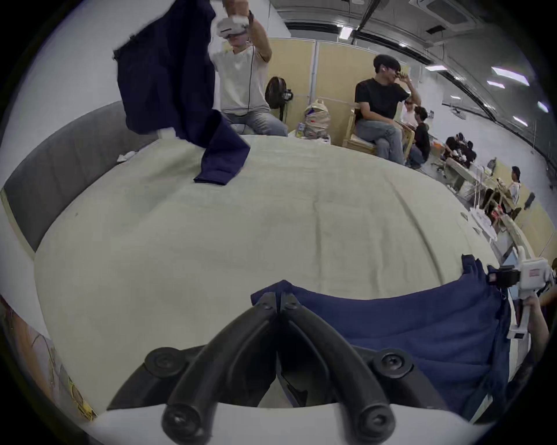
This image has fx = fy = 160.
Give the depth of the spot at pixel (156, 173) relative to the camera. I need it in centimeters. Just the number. 48.1
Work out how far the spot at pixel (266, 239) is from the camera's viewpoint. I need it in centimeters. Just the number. 28.5
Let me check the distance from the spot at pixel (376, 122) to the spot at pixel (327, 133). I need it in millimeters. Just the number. 593
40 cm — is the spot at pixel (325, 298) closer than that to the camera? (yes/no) yes
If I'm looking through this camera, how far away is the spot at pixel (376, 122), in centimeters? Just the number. 98.3
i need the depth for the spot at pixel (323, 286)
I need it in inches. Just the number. 8.8
